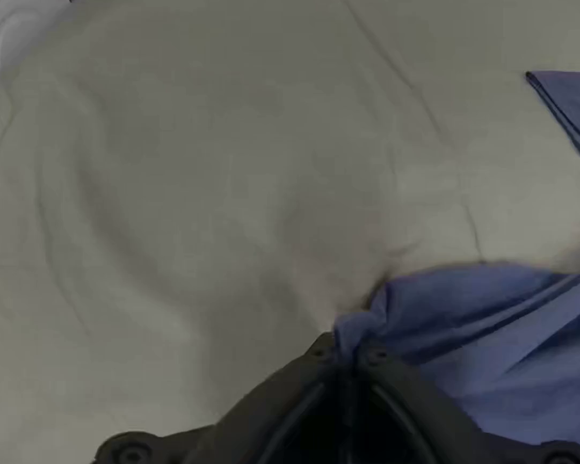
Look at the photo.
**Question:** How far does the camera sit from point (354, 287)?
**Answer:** 11.7 cm

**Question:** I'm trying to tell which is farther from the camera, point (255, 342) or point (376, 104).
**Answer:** Point (376, 104)

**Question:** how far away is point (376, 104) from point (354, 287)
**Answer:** 10.8 cm

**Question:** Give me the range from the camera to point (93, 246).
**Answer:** 14.5 cm

